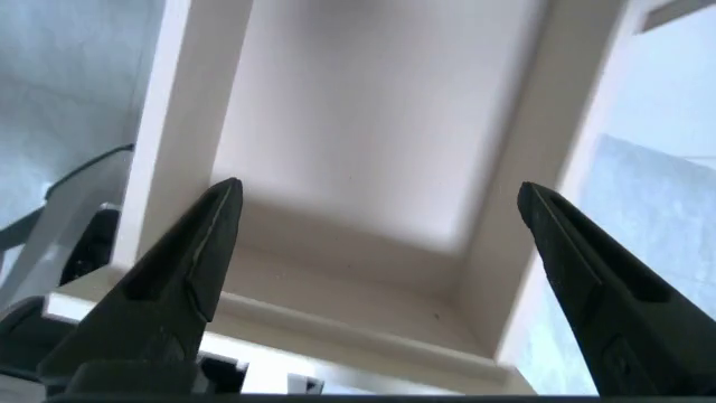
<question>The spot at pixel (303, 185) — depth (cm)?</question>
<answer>41.9</answer>
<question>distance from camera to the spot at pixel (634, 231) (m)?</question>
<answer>0.807</answer>
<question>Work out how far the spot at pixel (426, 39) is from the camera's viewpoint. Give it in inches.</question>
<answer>15.3</answer>
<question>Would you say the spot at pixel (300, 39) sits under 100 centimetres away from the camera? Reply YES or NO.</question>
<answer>YES</answer>
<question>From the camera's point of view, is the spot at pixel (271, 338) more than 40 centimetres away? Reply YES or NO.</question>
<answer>NO</answer>
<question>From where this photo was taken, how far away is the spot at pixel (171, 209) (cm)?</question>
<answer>34.0</answer>
